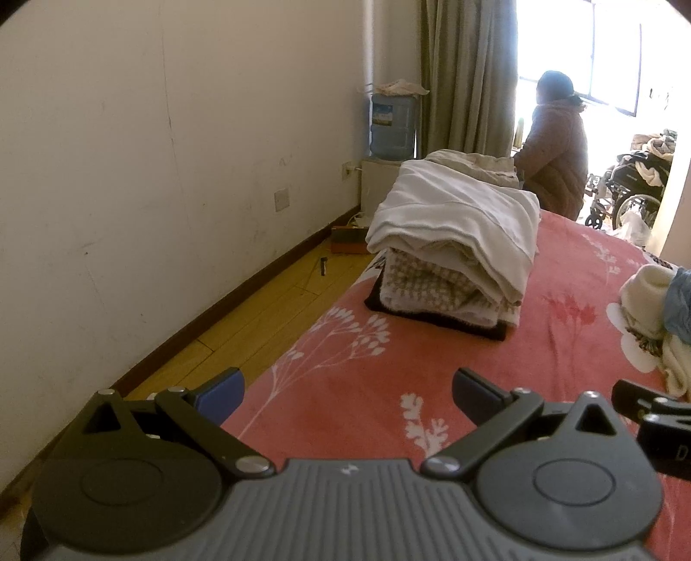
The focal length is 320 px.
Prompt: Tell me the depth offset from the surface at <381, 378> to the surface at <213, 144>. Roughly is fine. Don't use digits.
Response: fifty-eight centimetres

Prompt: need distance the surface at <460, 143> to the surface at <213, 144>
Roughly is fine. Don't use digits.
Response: one hundred twenty-five centimetres

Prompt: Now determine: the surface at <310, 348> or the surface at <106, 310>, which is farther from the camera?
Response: the surface at <106, 310>

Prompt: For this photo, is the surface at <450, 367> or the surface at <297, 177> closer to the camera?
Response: the surface at <450, 367>

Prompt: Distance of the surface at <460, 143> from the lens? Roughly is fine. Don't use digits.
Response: one hundred fifty-one centimetres

